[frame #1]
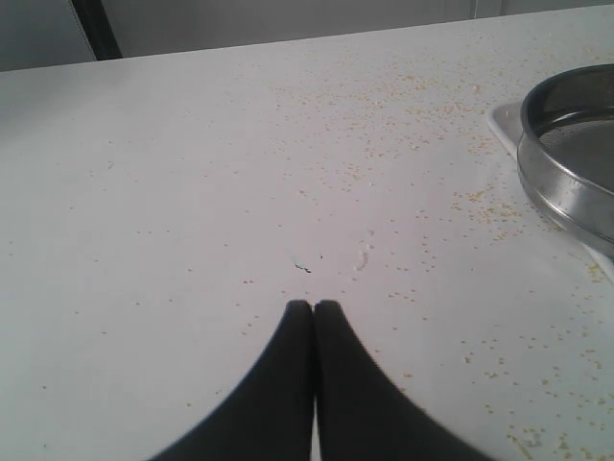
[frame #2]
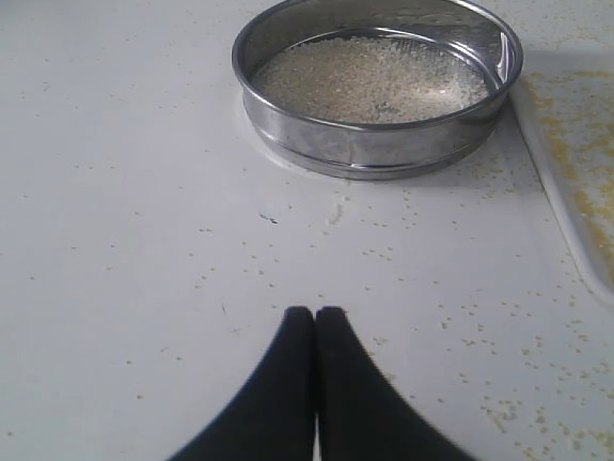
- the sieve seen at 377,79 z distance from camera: 428 millimeters
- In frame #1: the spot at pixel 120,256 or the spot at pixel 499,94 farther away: the spot at pixel 499,94
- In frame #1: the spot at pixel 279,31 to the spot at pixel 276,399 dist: 1236 millimeters
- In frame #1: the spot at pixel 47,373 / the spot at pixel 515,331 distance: 286 millimeters
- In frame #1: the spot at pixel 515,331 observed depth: 281 millimeters
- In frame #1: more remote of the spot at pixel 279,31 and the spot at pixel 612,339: the spot at pixel 279,31
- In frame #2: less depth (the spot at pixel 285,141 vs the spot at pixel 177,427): the spot at pixel 177,427
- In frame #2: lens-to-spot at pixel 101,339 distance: 274 millimeters
